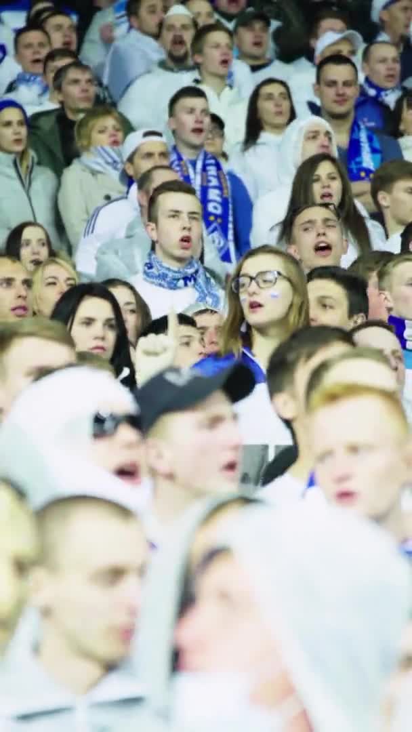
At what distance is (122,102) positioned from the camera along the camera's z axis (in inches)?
892

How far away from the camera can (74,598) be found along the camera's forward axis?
7641 mm

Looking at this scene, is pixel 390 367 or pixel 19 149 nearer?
pixel 390 367

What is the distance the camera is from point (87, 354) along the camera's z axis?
41.4 feet

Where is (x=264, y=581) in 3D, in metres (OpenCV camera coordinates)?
(0.10, 0.35, 6.73)

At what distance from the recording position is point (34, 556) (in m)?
7.84

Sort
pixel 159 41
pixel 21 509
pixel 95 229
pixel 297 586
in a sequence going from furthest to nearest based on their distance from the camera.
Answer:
pixel 159 41 > pixel 95 229 > pixel 21 509 > pixel 297 586

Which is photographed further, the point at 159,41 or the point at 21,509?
the point at 159,41

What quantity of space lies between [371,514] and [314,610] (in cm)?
229

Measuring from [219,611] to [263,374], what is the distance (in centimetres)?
687

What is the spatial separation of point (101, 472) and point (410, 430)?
2.62ft

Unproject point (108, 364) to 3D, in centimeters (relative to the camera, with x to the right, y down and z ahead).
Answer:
(-30, 0, 1256)

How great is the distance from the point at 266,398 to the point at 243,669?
6.49 metres

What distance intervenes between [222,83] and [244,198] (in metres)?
2.38

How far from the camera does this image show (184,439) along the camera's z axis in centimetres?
974

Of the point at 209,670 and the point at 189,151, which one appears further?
the point at 189,151

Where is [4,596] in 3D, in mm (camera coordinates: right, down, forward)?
(-387, 442, 7867)

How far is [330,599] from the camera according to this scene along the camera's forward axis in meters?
6.62

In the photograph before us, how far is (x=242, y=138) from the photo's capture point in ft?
73.7

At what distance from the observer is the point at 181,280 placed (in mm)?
17297

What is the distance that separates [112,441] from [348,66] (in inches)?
476

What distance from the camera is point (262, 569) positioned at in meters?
6.77

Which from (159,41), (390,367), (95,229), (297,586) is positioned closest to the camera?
(297,586)
